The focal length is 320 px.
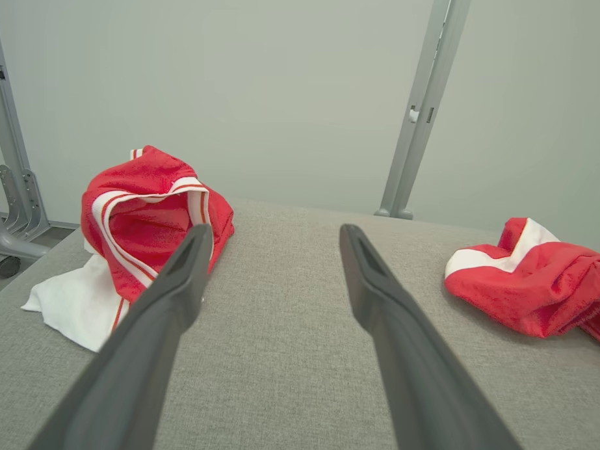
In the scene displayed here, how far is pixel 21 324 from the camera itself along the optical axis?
0.844ft

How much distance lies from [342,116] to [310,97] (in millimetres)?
87

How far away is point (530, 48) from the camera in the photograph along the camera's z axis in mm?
683

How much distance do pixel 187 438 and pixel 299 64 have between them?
69.8cm

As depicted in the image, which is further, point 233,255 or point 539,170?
point 539,170

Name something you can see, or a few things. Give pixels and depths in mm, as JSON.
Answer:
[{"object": "garment", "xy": [540, 286], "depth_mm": 298}]

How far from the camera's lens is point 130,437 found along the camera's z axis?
0.176ft

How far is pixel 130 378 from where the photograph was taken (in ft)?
0.19

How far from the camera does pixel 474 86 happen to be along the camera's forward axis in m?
0.72

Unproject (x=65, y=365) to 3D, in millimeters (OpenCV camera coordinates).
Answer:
(-184, 112, 229)

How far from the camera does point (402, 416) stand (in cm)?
6.7

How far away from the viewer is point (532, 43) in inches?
26.65

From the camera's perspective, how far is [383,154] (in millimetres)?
787

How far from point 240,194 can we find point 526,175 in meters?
0.71

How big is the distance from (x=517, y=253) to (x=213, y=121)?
2.138 ft

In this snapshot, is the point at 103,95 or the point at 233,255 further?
the point at 103,95

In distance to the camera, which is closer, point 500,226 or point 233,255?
point 233,255

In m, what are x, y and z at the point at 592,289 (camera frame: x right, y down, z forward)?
(0.254, 0.056, 0.292)
